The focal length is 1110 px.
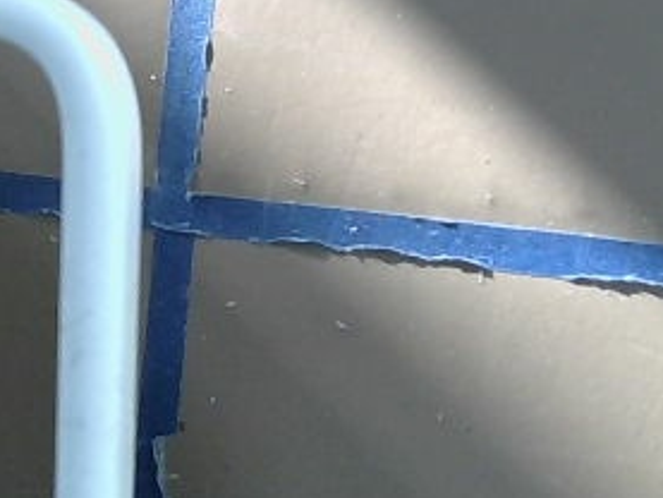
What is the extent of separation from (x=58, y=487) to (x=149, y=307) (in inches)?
5.45

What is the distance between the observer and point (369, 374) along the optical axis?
25.8 cm

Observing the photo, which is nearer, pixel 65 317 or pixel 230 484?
pixel 65 317

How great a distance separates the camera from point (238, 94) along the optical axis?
10.05 inches

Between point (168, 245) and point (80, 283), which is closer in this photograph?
point (80, 283)

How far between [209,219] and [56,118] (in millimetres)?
45

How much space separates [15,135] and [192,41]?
0.050 metres

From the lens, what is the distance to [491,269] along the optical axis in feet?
0.828

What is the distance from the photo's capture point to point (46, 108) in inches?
10.32

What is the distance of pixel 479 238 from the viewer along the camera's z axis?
252mm

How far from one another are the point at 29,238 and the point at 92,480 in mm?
151

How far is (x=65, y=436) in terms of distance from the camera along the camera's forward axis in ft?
0.408

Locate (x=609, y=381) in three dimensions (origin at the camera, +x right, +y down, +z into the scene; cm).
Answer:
(5.9, 2.9, 25.2)

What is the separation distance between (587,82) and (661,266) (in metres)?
0.042

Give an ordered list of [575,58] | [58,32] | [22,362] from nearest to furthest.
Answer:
[58,32] → [575,58] → [22,362]

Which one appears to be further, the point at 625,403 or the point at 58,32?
the point at 625,403

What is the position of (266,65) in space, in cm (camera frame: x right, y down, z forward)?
(-1.5, -4.2, 25.4)

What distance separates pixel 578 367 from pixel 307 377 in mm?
60

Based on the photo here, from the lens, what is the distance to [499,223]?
0.251 meters

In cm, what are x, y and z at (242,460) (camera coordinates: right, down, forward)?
(-2.1, 5.0, 26.4)

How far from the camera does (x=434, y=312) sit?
10.04 inches

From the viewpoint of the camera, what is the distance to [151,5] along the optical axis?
0.256m

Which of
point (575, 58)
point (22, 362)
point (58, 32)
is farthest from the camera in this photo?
point (22, 362)
